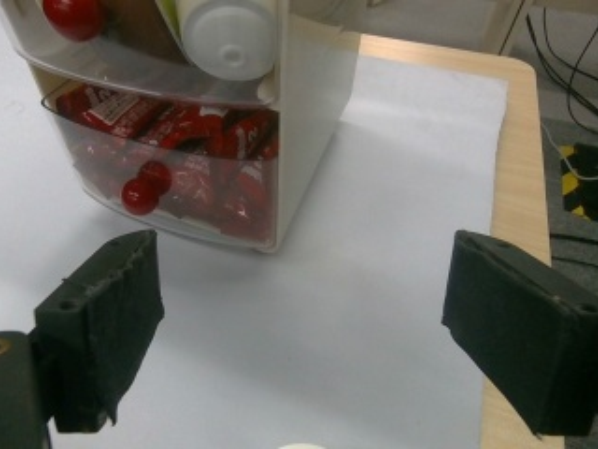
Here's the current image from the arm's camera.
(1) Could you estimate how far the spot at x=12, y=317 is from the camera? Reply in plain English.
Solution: Maybe 197 mm.
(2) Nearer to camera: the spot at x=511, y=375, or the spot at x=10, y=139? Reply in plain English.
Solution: The spot at x=511, y=375, I think.
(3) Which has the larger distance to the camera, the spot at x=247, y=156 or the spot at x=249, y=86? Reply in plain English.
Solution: I think the spot at x=247, y=156.
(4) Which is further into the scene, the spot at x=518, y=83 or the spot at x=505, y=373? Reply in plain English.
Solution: The spot at x=518, y=83 is the farther one.
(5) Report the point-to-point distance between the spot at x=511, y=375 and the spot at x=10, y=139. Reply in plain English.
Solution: Straight line: 345 mm.
